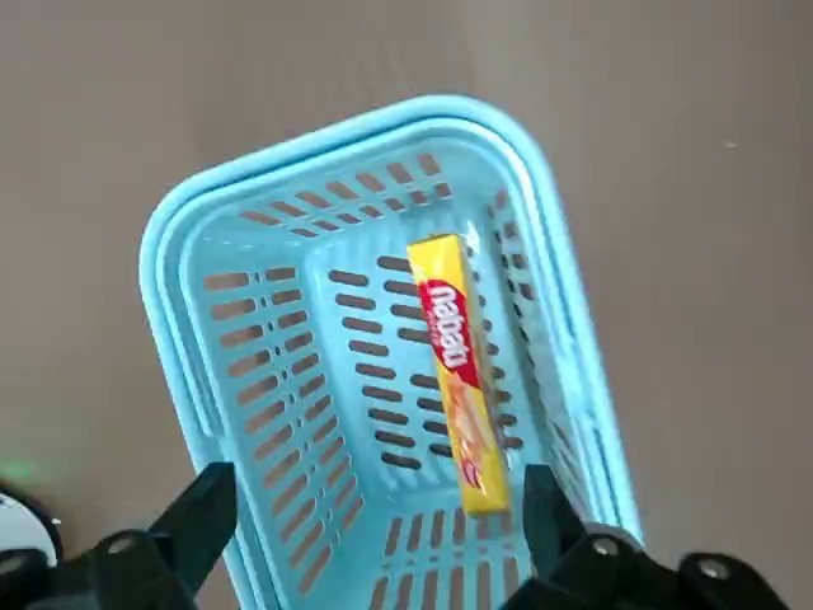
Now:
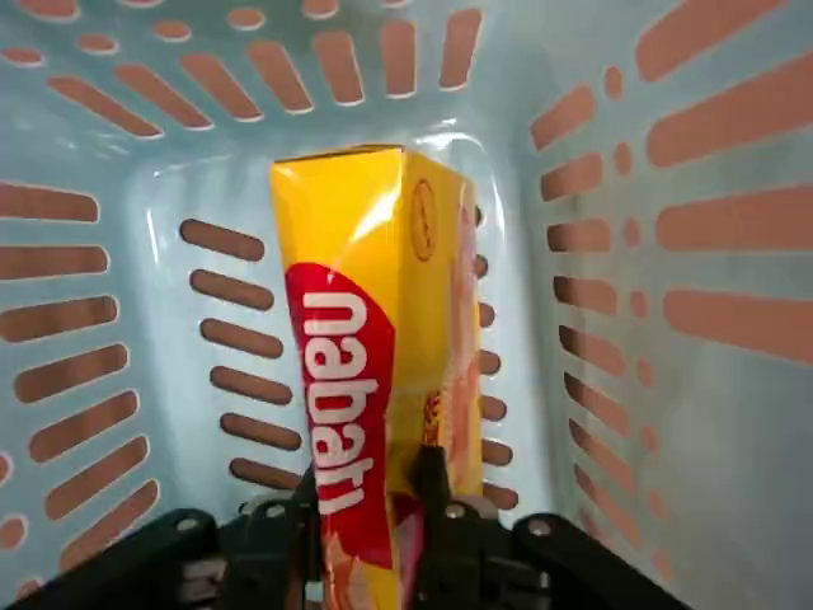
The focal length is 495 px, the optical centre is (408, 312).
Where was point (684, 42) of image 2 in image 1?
[497, 202]
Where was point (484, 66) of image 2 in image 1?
[455, 190]
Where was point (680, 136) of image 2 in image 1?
[504, 229]
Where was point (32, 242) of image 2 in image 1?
[280, 290]
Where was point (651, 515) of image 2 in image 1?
[538, 372]
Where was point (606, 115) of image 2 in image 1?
[494, 215]
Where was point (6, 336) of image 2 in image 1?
[280, 326]
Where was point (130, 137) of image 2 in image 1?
[304, 239]
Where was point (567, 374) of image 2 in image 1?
[518, 323]
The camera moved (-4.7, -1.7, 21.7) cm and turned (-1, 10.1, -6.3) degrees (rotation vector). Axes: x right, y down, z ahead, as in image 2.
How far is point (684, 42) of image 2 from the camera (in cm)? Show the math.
Match in image 1: (497, 202)
Lens distortion: small
Without the rotation = (497, 202) rotated by (1, -10.1, 6.3) degrees = (421, 200)
Disparity in x = 421 − 684 = -263 px
Pixels from centre = 421 − 408 = 13 px
Depth = (focal length × move right − pixels from centre × move ahead) ÷ disparity = (495 × (-4.7) − 13 × 21.7) ÷ (-263) = (-2326.5 − 282.1) ÷ (-263) = -2608.6 ÷ (-263) = 9.9 cm
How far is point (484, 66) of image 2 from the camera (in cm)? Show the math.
Match in image 1: (455, 190)
Lens distortion: small
Without the rotation = (455, 190) rotated by (1, -10.1, 6.3) degrees = (381, 182)
Disparity in y = 182 − 66 = 116 px
Pixels from centre = 182 − 312 = -130 px
Depth = (focal length × move down − pixels from centre × move ahead) ÷ disparity = (495 × (-1.7) − (-130) × 21.7) ÷ 116 = (-841.5 − (-2821)) ÷ 116 = 1979.5 ÷ 116 = 17.1 cm
